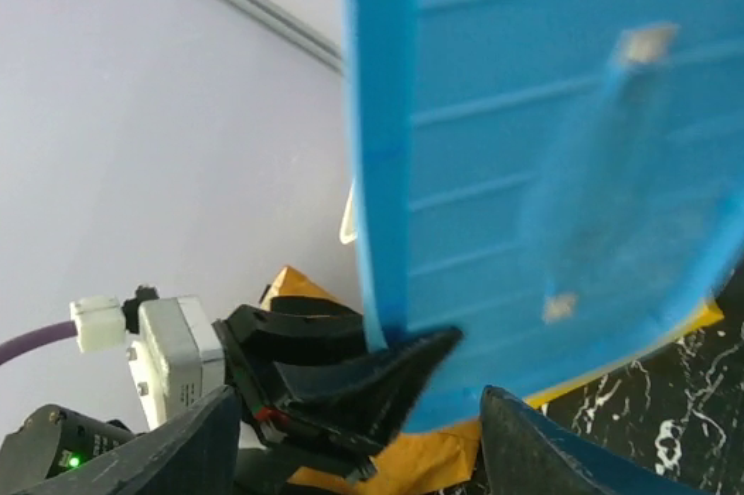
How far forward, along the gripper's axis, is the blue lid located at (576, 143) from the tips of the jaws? 4.8 inches
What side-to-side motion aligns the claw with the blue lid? right: 3.4 inches
